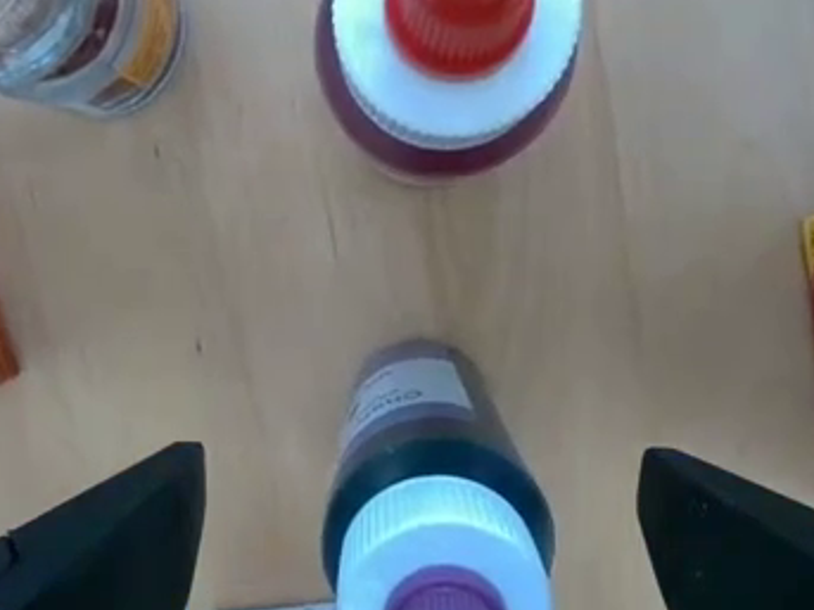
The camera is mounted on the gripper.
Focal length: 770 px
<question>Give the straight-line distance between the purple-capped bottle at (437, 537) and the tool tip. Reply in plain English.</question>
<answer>Right now, the purple-capped bottle at (437, 537) is 17 mm from the gripper tips.</answer>
